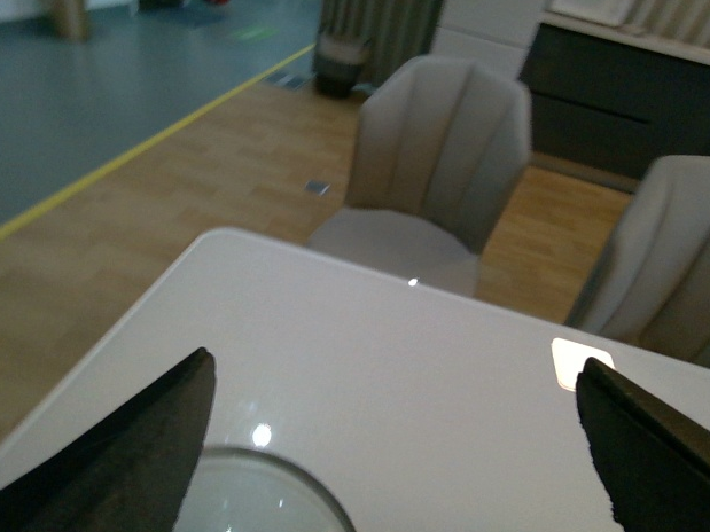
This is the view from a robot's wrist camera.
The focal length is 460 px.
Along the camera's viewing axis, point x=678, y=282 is 104.4 cm out.
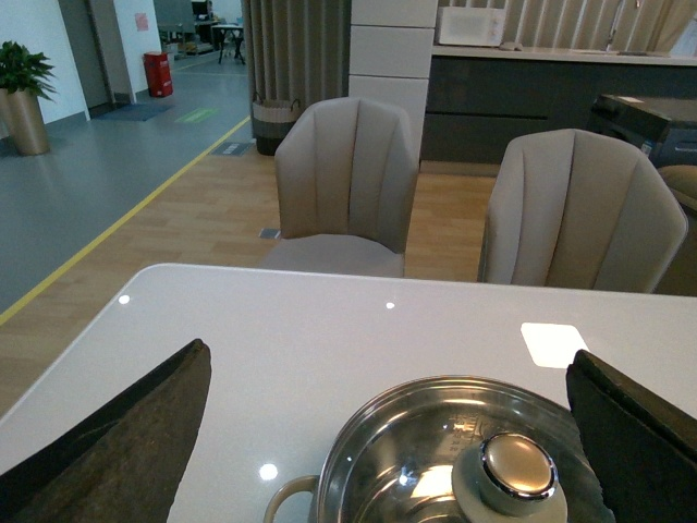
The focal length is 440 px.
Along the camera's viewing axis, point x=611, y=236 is 114.5 cm out.
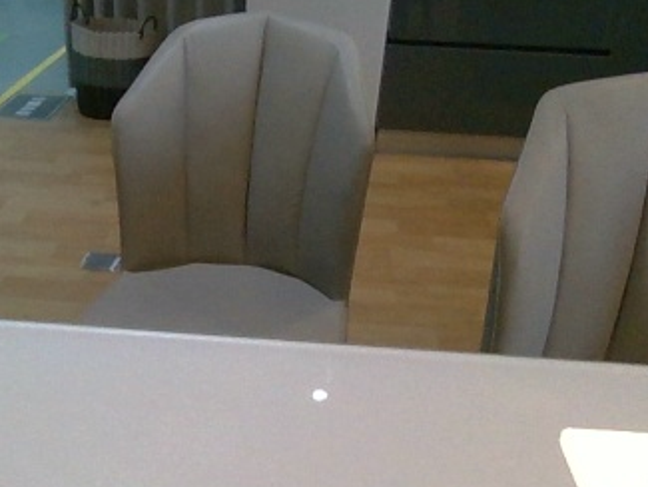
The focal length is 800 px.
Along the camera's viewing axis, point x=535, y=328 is 120.5 cm out.
